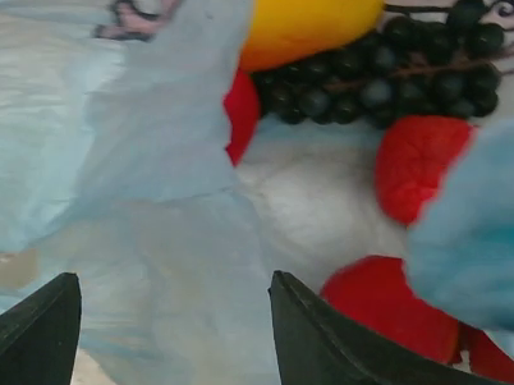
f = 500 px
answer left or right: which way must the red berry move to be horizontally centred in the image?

left

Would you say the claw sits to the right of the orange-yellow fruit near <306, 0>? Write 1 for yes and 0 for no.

0

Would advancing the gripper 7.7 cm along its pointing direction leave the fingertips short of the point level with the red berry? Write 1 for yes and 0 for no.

1

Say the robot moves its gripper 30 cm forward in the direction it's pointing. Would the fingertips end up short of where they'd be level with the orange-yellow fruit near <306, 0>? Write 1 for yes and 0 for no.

0

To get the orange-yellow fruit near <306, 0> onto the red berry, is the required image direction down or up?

down

